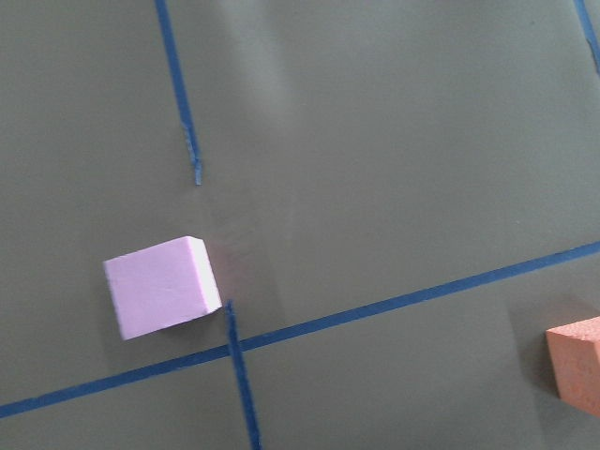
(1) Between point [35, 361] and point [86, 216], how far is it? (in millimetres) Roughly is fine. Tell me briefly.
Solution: approx 128 mm
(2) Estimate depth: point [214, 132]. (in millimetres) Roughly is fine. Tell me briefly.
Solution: I'd say 392 mm.
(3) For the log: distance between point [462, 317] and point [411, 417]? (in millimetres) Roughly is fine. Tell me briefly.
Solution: Close to 98 mm.
